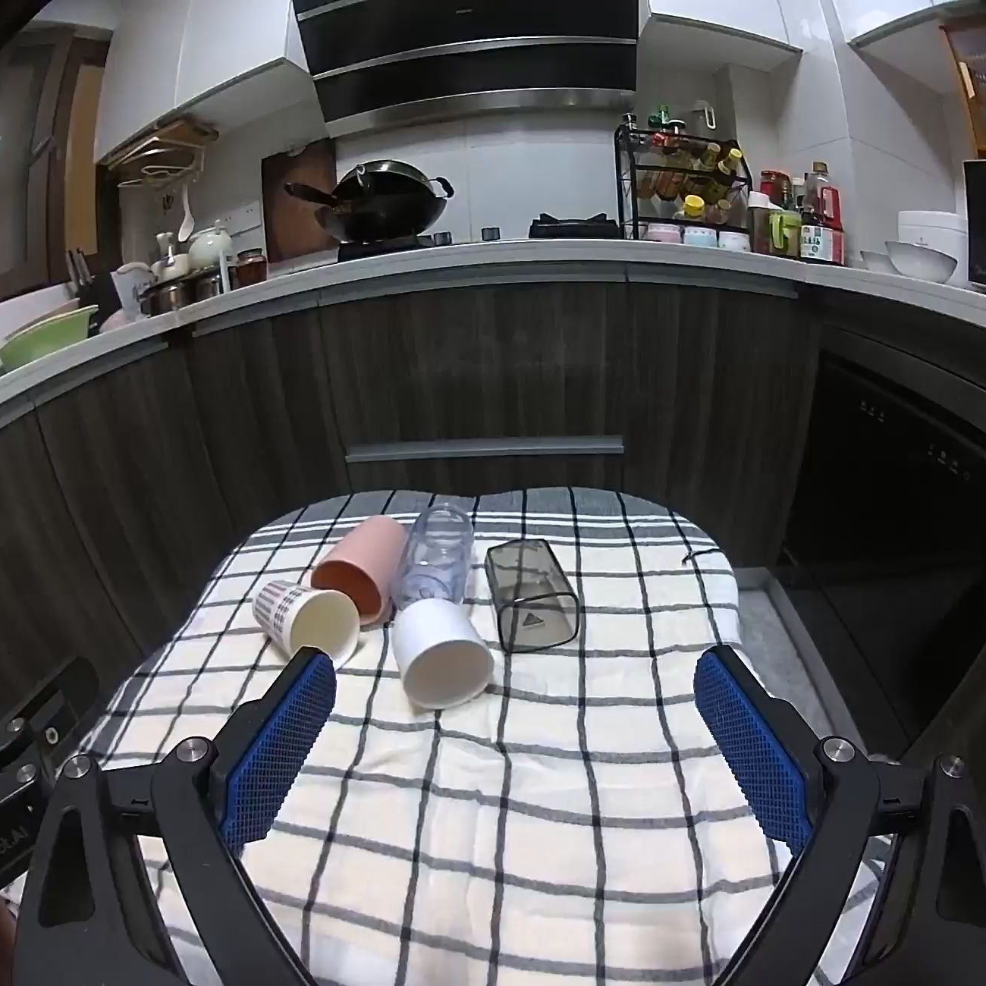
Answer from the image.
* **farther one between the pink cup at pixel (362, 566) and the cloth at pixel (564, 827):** The pink cup.
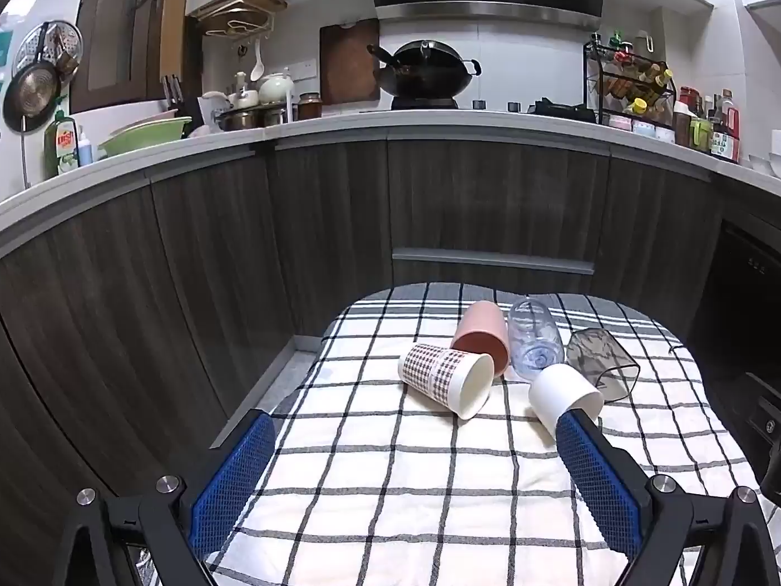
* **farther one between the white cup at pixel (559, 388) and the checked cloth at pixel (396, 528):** The white cup.
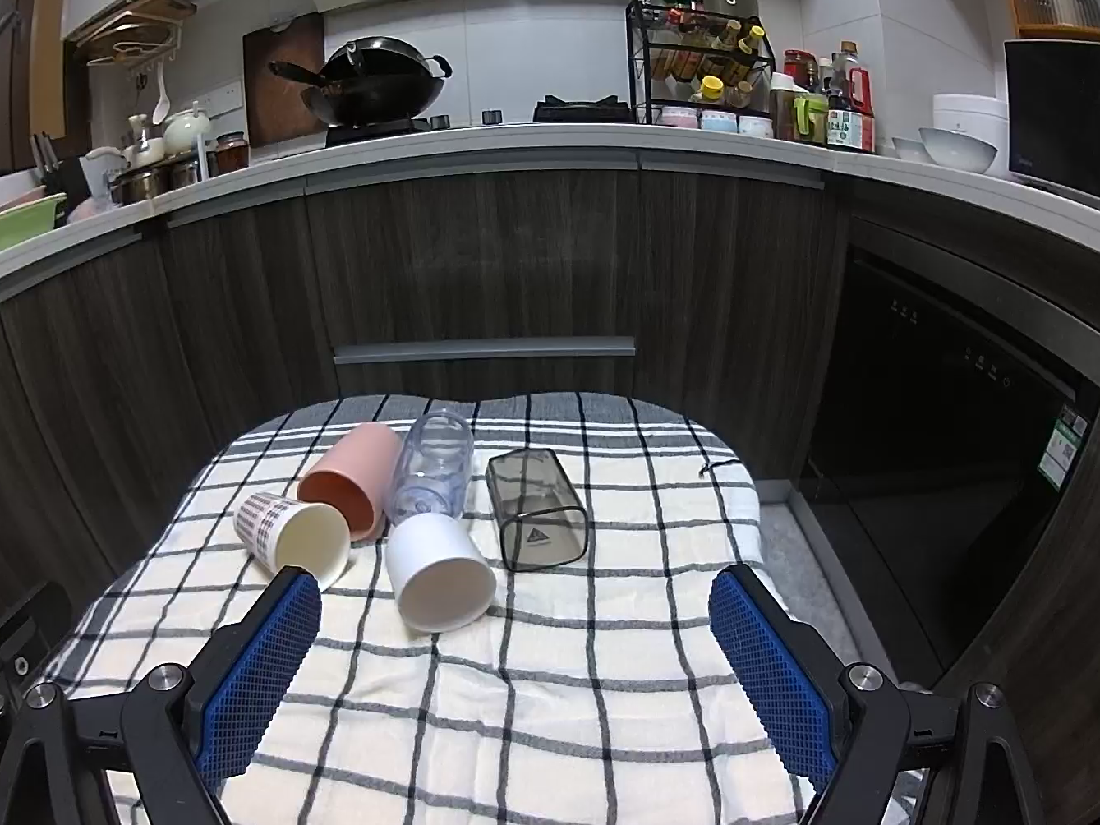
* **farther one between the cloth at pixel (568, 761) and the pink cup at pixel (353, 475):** The pink cup.
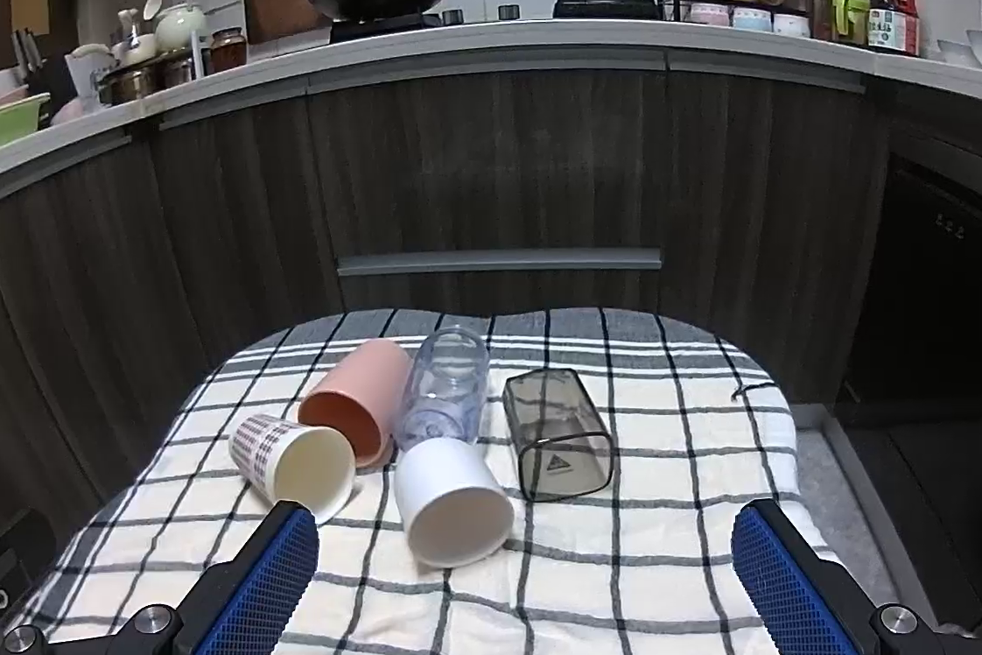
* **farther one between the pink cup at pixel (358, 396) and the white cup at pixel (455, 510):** The pink cup.
